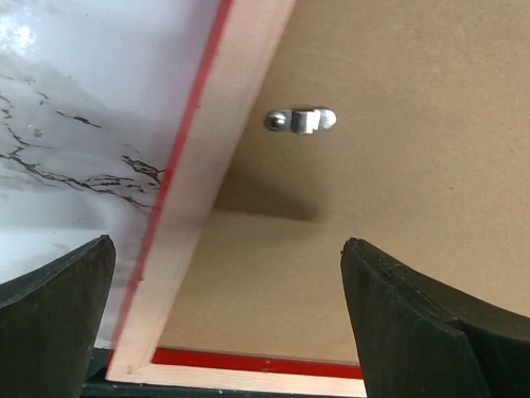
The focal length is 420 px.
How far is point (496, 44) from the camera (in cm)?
13.5
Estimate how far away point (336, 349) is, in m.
0.21
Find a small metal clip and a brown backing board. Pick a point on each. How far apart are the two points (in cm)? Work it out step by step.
Small metal clip: pixel (312, 120), depth ≈ 13.8 cm
Brown backing board: pixel (441, 46), depth ≈ 13.2 cm
Gap across the image ≈ 4.7 cm
Depth gap = 13.8 - 13.2 = 0.6 cm
Total distance = sqrt(gap across the image^2 + depth gap^2) = sqrt(4.7^2 + 0.6^2) = 4.7 cm
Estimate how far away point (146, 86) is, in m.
0.13
